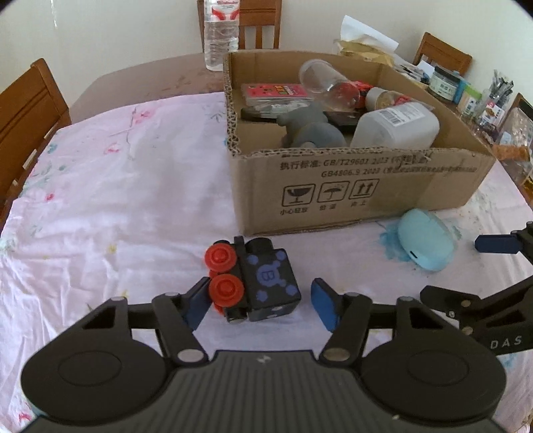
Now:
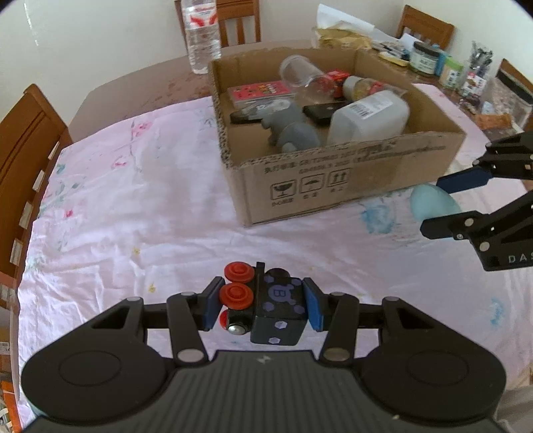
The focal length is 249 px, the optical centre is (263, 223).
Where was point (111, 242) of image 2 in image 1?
[87, 234]
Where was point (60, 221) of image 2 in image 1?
[39, 203]
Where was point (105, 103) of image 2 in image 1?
[111, 89]
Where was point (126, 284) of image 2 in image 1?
[95, 287]
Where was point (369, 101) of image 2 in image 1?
[400, 110]
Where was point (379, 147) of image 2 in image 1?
[413, 157]
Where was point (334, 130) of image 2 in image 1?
[359, 137]
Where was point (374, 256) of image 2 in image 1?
[393, 286]
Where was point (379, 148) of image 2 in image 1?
[413, 159]
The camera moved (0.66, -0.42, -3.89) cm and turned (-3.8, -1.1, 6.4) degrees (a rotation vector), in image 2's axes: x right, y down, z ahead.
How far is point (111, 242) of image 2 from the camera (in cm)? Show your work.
Match in image 1: (87, 234)
Lens distortion: too large to triangulate
Estimated depth ≈ 21.7 cm
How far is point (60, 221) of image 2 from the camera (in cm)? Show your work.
Match in image 1: (39, 203)
Lens distortion: too large to triangulate
Estimated depth ≈ 23.8 cm
